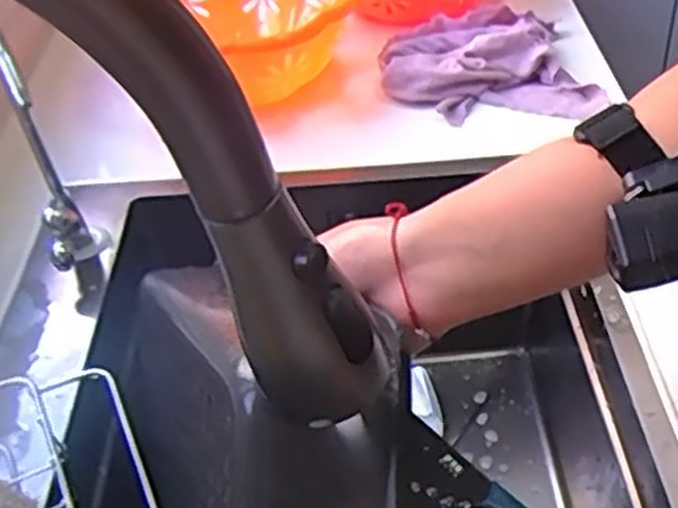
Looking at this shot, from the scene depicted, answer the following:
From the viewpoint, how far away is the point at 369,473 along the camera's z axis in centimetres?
35.1

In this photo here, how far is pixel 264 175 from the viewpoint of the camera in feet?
0.847

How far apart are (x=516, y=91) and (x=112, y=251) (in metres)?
0.400

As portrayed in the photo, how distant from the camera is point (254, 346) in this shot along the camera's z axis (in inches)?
11.89

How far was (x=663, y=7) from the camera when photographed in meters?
1.603

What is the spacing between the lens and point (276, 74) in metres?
0.777

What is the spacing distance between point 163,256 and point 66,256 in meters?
0.065

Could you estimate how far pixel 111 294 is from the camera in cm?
61.1

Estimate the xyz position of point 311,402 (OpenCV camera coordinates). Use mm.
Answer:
(-10, 60, 323)

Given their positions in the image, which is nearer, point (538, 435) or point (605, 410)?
point (605, 410)

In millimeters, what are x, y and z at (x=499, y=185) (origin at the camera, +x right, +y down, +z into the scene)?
(75, -31, 370)

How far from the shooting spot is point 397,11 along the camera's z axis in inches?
35.65

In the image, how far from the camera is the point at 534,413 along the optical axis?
0.751 metres

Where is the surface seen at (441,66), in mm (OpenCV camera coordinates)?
(103, -176, 790)

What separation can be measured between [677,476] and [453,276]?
0.201m

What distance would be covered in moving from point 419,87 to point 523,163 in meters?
0.420

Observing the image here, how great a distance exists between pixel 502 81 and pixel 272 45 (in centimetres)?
22.1

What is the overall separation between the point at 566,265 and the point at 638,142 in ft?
0.204

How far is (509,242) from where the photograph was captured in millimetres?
359
